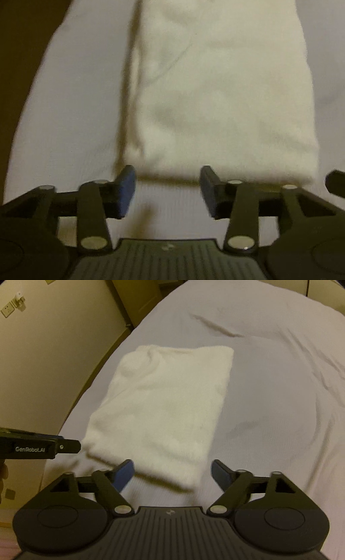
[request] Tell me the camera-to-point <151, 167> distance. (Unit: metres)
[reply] 0.259
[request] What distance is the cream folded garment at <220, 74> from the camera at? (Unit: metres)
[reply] 0.280
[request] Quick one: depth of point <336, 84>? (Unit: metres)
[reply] 0.366
